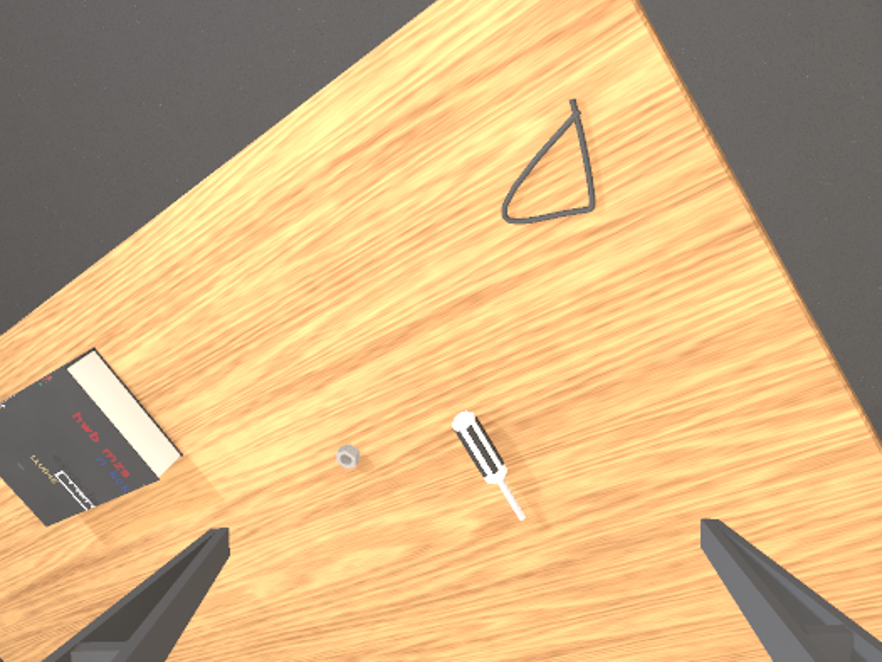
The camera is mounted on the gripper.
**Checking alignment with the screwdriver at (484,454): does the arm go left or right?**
right

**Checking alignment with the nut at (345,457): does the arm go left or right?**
left

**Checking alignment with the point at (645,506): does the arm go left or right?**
right

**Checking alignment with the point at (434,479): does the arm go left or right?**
left

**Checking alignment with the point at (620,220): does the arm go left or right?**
right

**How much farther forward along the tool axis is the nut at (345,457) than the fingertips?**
40.2 cm

